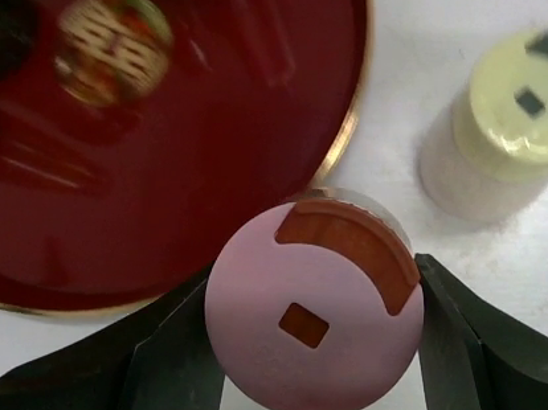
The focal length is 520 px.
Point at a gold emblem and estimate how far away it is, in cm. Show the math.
Pixel: (117, 41)
Edges: (57, 48), (170, 48)
Apparent size = 170 - 57 = 113 px
True size ≈ 6.7 cm
Depth = focal length × true size / apparent size = 520 × 6.7 / 113 = 30.8 cm
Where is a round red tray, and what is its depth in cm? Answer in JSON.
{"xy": [90, 209], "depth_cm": 28.2}
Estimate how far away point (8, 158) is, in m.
0.290
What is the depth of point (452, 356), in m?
0.097
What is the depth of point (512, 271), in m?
0.267
